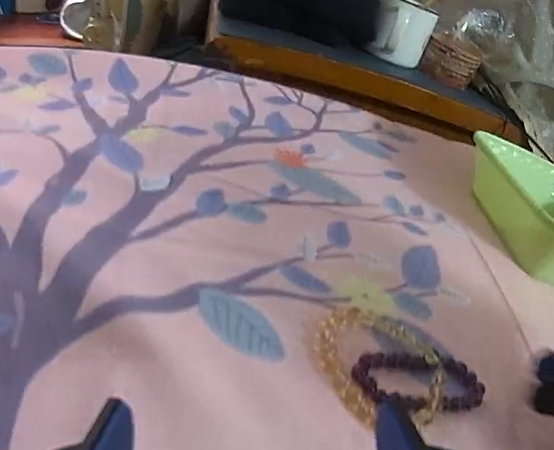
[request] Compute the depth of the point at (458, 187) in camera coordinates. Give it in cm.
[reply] It's about 39.8 cm away.
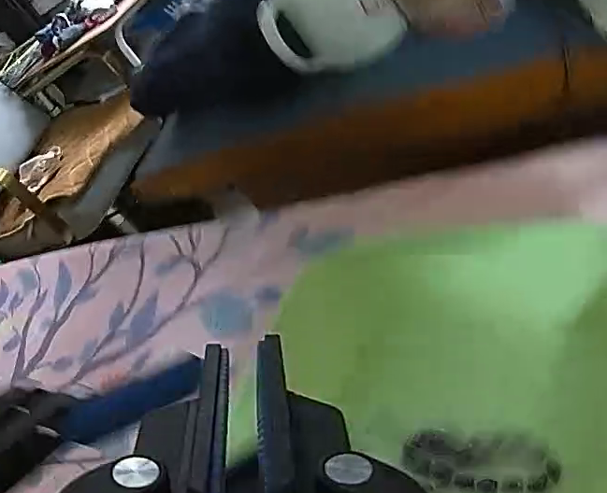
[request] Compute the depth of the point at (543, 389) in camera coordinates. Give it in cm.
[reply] It's about 22.4 cm away.
